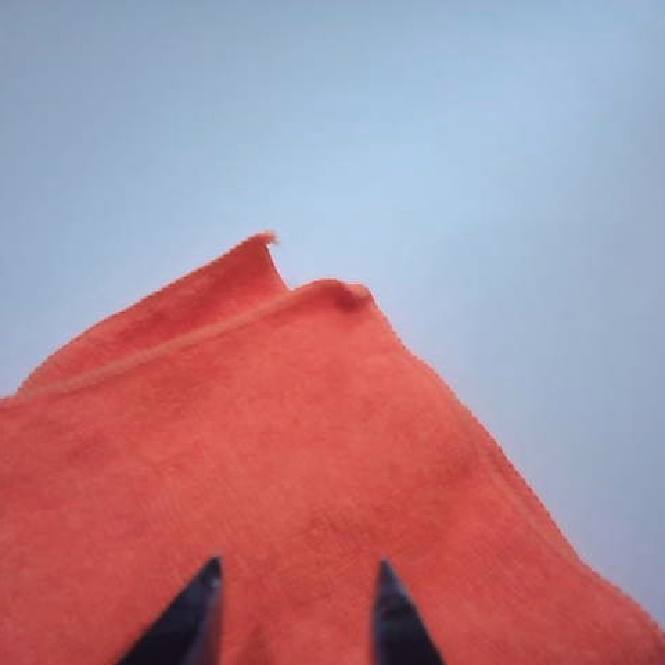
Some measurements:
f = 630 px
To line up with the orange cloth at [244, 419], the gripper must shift left.
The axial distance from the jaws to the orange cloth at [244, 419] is 0.095 metres.
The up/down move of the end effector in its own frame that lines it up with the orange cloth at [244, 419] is 0.040 metres down.
